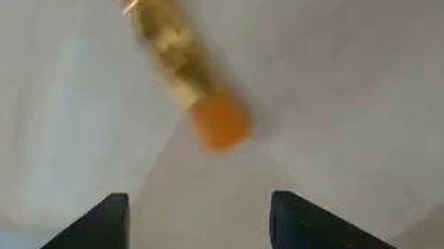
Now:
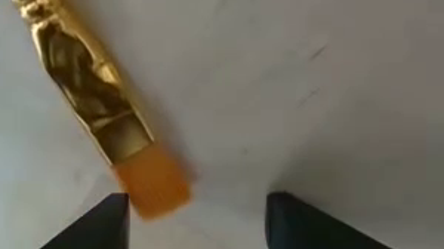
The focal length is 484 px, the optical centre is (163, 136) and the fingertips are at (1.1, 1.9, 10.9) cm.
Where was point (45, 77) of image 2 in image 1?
[137, 43]
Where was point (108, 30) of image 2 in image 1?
[183, 2]
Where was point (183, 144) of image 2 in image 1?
[242, 85]
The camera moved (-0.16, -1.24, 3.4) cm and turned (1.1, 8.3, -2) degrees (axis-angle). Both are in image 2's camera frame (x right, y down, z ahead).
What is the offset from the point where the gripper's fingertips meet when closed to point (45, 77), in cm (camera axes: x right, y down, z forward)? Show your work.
Same point in image 1: (137, 43)
Lens distortion: small
Without the rotation = (137, 43) rotated by (-1.1, -8.3, 2) degrees = (69, 49)
Parallax in y = 49 - 77 = -28 px
Pixels from centre = 49 - 136 = -87 px
Depth = (focal length * move down - pixels from centre * move ahead) / parallax = (484 * (-1.24) - (-87) * 3.4) / (-28) = (-600.16 - (-295.8)) / (-28) = -304.36 / (-28) = 10.9 cm
Right of the camera = (x - centre x) * depth / focal length = (45 - 163) * 10.9 / 484 = -2.7 cm
Down from the camera = (y - centre y) * depth / focal length = (77 - 136) * 10.9 / 484 = -1.3 cm
Offset = (right, down, depth) - fingertips = (-2.7, -1.3, 10.9) - (1.1, 1.9, 10.9) = (-3.8, -3.2, 0.0) cm
Between the fingers? no
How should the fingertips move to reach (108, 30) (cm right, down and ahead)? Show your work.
Same point in image 1: (183, 2)
Lens distortion: small
Without the rotation = (183, 2) rotated by (-1.1, -8.3, 2) degrees = (117, 11)
Parallax in y = 11 - 30 = -19 px
Pixels from centre = 11 - 136 = -125 px
Depth = (focal length * move down - pixels from centre * move ahead) / parallax = (484 * (-1.24) - (-125) * 3.4) / (-19) = (-600.16 - (-425)) / (-19) = -175.16 / (-19) = 9.2 cm
Right of the camera = (x - centre x) * depth / focal length = (108 - 163) * 9.2 / 484 = -1.0 cm
Down from the camera = (y - centre y) * depth / focal length = (30 - 136) * 9.2 / 484 = -2.0 cm
Offset = (right, down, depth) - fingertips = (-1.0, -2.0, 9.2) - (1.1, 1.9, 10.9) = (-2.1, -3.9, -1.7) cm
Between the fingers? no
